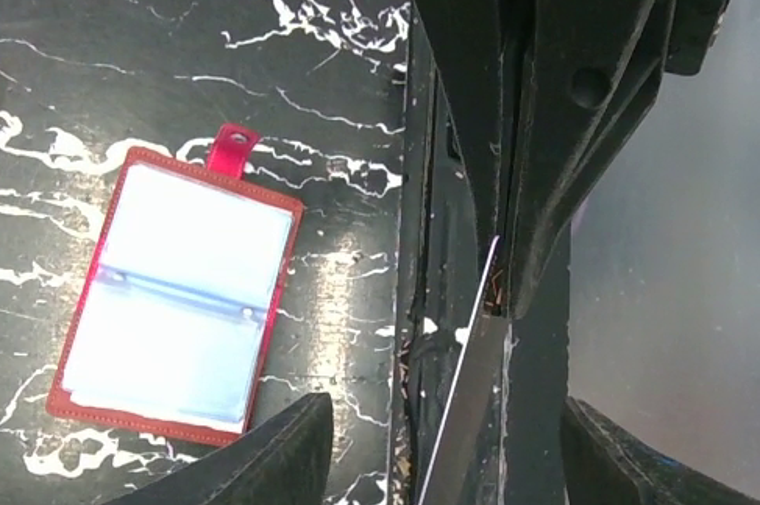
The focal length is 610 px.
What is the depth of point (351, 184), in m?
0.410
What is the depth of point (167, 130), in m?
0.366
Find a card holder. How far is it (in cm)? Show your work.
Location: (170, 331)
Edges: (141, 429), (222, 173)
Apparent size = √((222 − 141)² + (429 − 173)²) = 269 px
Real size ≈ 15.8 cm
Distance from the camera = focal length × real size ÷ apparent size = 610 × 15.8 ÷ 269 = 35.8 cm
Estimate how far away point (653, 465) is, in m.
0.099
